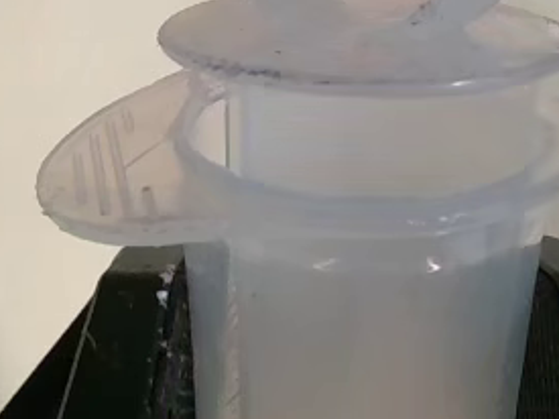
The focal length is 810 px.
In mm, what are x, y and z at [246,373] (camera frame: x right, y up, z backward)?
(-3, -17, -83)

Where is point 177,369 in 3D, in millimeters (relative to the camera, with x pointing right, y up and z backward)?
(-10, -16, -82)

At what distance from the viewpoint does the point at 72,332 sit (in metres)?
0.075

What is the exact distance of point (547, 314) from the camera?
0.262ft

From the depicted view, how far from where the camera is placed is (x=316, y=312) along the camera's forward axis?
76mm

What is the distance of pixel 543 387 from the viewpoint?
3.17 inches

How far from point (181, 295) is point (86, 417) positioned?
0.075 ft

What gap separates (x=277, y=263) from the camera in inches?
2.97

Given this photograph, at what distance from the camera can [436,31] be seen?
0.072m

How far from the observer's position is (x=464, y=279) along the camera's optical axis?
7.4cm

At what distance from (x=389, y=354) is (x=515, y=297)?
0.014 meters

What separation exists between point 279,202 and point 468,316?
21mm

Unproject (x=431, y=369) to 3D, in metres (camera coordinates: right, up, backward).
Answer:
(0.015, -0.015, -0.078)

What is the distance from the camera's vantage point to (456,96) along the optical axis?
7.0 centimetres

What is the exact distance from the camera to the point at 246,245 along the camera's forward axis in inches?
3.00
